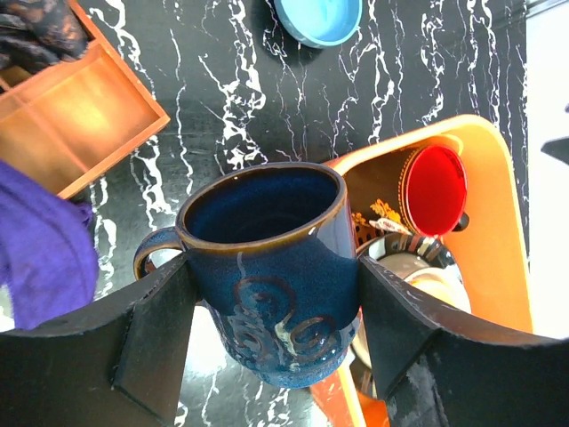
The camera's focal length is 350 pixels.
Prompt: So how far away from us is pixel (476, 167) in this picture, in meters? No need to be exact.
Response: About 0.41 meters from the camera.

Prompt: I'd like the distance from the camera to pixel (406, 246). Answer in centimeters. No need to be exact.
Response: 45 centimeters or so.

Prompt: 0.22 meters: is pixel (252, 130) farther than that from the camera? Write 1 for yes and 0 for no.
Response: 1

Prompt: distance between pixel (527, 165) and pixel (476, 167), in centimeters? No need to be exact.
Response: approx 38 centimeters

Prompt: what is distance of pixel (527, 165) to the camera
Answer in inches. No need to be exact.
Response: That's 27 inches.

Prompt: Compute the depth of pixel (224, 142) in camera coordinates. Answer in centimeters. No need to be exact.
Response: Around 41 centimeters.

